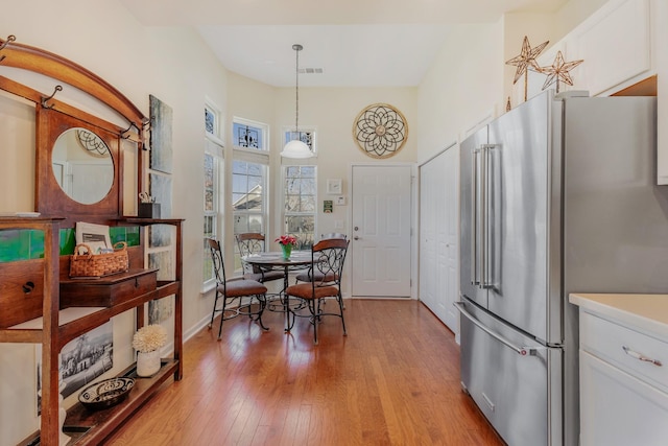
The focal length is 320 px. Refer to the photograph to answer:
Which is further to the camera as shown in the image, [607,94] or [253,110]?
[253,110]

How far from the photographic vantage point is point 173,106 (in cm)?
294

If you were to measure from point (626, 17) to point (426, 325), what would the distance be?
3053 millimetres

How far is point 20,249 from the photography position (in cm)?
144

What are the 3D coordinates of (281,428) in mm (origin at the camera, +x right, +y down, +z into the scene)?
(-307, 1196, 1838)

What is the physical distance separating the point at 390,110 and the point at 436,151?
1356mm

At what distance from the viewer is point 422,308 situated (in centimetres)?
432

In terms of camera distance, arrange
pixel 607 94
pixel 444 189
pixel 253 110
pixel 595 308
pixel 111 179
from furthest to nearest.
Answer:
pixel 253 110 → pixel 444 189 → pixel 111 179 → pixel 607 94 → pixel 595 308

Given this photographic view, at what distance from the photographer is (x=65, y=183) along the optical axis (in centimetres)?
171

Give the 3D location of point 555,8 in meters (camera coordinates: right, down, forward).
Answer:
(1.58, -1.52, 2.24)

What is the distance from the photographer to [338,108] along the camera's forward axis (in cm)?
484

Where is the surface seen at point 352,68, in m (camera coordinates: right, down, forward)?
(0.24, -2.06, 4.22)

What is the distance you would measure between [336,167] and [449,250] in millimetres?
2159

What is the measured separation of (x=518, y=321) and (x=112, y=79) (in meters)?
2.87

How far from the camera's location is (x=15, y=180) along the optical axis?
147cm

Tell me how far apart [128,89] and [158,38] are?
683 millimetres

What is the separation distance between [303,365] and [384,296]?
245cm

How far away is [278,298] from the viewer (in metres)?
4.67

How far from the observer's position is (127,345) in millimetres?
2311

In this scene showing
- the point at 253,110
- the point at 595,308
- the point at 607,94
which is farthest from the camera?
the point at 253,110

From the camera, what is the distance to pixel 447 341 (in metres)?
3.15

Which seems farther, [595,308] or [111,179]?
[111,179]

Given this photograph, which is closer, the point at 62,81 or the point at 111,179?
the point at 62,81
